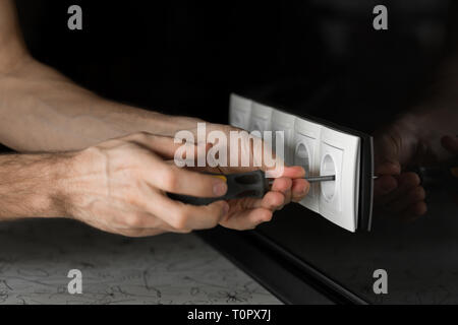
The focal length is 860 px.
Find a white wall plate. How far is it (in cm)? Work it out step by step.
Pixel: (321, 160)
Edges: (233, 94), (370, 206)
Span in pixels = √((370 − 233)² + (206 − 94)²) = 177 px
Physical span ≈ 16.5 cm
Distance from the camera = focal length × physical span ÷ span in pixels = 860 × 16.5 ÷ 177 = 80.2 cm
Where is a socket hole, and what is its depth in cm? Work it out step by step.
Pixel: (327, 172)
Edges: (328, 154), (329, 200)
Span in pixels = √((329 − 328)² + (200 − 154)²) = 46 px
Physical span ≈ 4.3 cm
Distance from the camera = focal length × physical span ÷ span in pixels = 860 × 4.3 ÷ 46 = 80.4 cm
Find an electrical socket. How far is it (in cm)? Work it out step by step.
Pixel: (345, 178)
Edges: (337, 131), (342, 226)
Span in pixels = √((342 − 337)² + (226 − 131)²) = 95 px
Physical span ≈ 8.8 cm
Distance from the camera = focal length × physical span ÷ span in pixels = 860 × 8.8 ÷ 95 = 79.7 cm
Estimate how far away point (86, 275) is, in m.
0.940
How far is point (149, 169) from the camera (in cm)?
70.7
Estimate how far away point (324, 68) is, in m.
0.876
